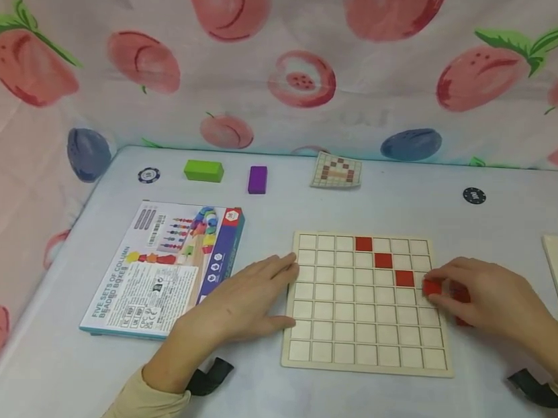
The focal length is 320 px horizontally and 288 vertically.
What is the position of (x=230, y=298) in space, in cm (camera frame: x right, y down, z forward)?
(-5.5, 11.3, 37.3)

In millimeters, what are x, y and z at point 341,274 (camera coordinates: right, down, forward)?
(96, 111, 481)

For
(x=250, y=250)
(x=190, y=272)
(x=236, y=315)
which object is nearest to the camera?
(x=236, y=315)

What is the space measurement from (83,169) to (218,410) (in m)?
0.466

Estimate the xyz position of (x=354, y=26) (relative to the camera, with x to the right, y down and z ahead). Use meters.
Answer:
(0.089, -0.238, 0.376)

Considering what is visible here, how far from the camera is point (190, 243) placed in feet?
1.627

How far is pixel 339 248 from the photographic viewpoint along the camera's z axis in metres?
0.506

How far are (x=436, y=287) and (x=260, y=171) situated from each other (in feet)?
1.191

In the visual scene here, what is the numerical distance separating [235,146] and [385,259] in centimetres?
35.3

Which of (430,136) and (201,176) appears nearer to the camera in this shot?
(430,136)

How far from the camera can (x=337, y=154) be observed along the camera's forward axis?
0.608m

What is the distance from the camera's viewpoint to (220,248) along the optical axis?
0.487 meters

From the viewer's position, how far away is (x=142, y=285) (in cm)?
46.2

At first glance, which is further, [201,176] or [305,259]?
[201,176]

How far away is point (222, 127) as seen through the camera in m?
0.571

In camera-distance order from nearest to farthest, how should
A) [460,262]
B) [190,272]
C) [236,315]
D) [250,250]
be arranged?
[236,315], [460,262], [190,272], [250,250]

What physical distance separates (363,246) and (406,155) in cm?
21.4

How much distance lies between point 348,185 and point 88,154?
1.496 feet

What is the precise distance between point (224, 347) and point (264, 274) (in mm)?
127

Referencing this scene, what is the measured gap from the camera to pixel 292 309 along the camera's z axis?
45.6 cm

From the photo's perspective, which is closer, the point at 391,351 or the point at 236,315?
the point at 236,315

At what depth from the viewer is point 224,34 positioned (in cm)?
39.9

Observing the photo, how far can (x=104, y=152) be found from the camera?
2.064 ft
